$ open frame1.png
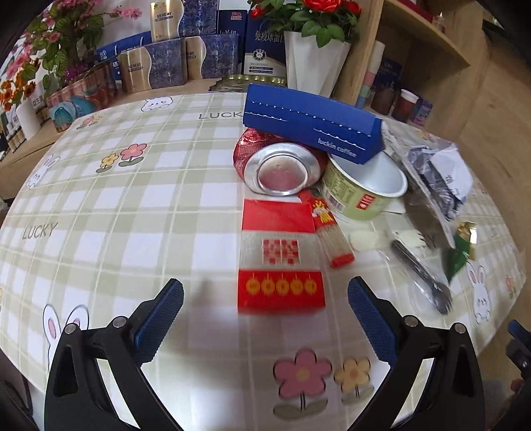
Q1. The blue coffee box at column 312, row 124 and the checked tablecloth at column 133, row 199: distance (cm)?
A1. around 18.9 centimeters

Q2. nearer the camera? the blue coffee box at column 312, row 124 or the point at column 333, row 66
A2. the blue coffee box at column 312, row 124

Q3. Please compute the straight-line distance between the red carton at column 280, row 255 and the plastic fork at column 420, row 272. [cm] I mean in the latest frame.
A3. around 14.4 centimeters

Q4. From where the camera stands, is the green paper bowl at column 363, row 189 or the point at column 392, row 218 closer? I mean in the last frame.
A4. the green paper bowl at column 363, row 189

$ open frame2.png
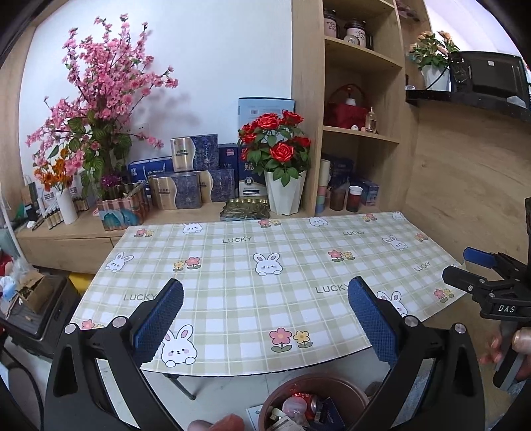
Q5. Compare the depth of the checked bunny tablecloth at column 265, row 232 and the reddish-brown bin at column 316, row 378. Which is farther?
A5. the checked bunny tablecloth

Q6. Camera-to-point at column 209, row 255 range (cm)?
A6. around 56.5 centimeters

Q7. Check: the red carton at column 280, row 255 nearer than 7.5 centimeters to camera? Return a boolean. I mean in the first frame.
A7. false

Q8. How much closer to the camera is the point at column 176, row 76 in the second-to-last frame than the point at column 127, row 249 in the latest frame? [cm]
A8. 8.5 centimeters

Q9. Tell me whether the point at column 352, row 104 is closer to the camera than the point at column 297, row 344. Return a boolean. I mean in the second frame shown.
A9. false

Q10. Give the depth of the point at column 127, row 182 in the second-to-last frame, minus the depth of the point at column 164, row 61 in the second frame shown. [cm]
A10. -53.4 centimeters

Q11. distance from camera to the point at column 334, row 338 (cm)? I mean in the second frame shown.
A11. around 33.4 centimeters

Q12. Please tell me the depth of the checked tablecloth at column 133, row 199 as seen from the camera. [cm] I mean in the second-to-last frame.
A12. around 18.4 centimeters

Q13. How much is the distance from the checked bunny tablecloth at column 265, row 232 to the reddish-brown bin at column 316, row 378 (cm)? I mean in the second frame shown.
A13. around 48.2 centimeters

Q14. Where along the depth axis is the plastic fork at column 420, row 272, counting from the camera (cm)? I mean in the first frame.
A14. around 15.1 centimeters

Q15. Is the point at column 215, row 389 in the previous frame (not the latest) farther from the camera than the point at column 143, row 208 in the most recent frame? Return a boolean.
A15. false

